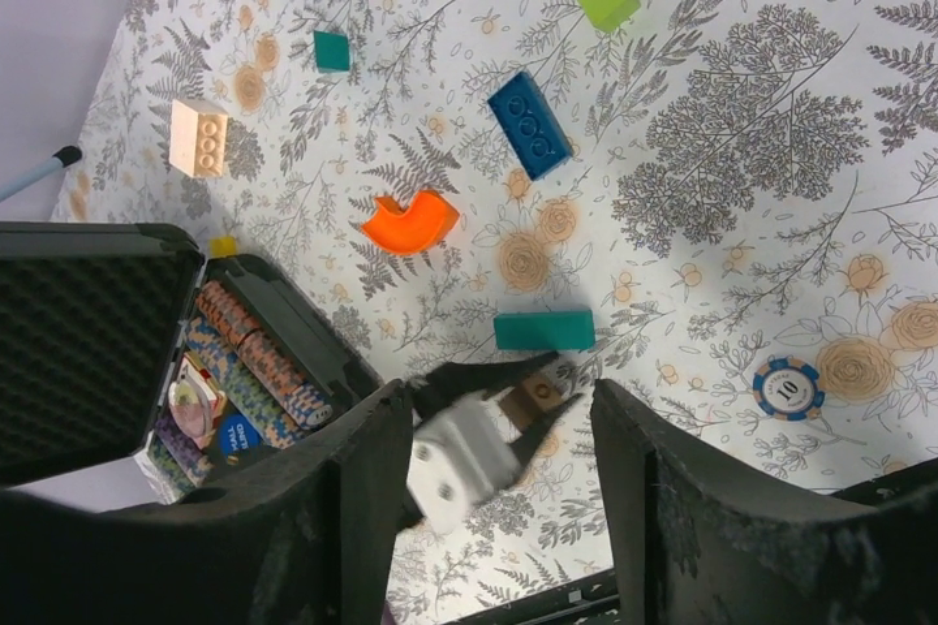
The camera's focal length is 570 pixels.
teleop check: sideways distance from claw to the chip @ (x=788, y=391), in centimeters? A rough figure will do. right 17
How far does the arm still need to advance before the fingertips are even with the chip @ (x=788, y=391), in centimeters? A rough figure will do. 10
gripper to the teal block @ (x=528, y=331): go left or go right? right
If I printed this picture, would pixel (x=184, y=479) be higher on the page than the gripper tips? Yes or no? no
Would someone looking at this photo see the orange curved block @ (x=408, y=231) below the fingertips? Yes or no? no
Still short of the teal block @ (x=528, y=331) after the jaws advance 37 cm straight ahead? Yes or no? no
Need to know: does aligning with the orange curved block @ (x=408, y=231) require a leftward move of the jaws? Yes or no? yes
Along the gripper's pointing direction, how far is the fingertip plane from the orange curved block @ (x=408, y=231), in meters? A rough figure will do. 0.26
